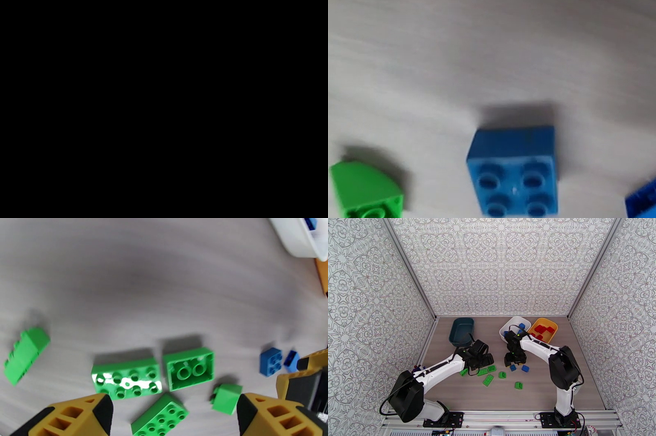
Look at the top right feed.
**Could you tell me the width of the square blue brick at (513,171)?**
about 3.1 centimeters

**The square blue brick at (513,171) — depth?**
about 10.9 centimeters

